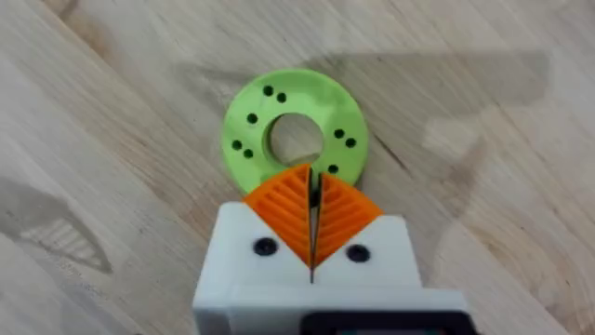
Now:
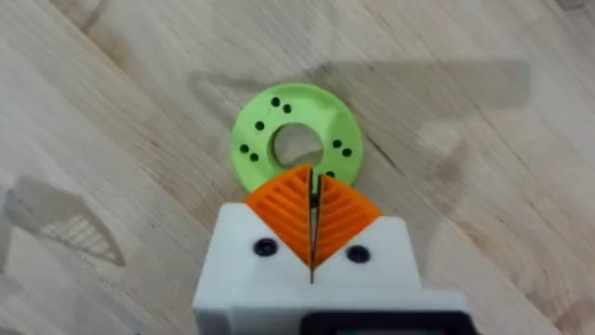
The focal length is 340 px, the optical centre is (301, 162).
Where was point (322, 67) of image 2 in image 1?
[324, 58]
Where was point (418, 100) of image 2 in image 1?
[431, 95]
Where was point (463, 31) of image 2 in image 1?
[482, 17]
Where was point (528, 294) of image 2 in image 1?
[548, 307]
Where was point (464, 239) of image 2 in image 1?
[479, 247]
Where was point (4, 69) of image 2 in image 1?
out of view
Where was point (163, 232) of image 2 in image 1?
[152, 237]
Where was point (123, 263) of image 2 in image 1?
[109, 270]
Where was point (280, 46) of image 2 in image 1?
[278, 35]
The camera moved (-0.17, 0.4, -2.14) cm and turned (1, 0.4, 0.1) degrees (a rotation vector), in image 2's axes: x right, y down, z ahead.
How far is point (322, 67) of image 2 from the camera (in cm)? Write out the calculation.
Same point in image 1: (324, 58)
Lens distortion: small
With the camera's turn undone = (324, 58) rotated by (-1, -0.4, -0.1) degrees = (321, 64)
Parallax in y = 64 - 67 = -3 px, too small to triangulate
Depth by eye: about 23.5 cm
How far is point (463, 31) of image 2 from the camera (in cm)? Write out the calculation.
Same point in image 1: (482, 17)
Lens distortion: small
With the camera's turn undone = (482, 17) rotated by (-1, -0.4, -0.1) degrees = (477, 24)
Parallax in x = 477 - 463 = 14 px
Pixels from centre = 477 - 301 = 176 px
Depth = (focal length * move right - pixels from centre * move ahead) / parallax = (340 * (-0.17) - 176 * (-2.14)) / 14 = (-57.8 - (-376.64)) / 14 = 318.84 / 14 = 22.8 cm
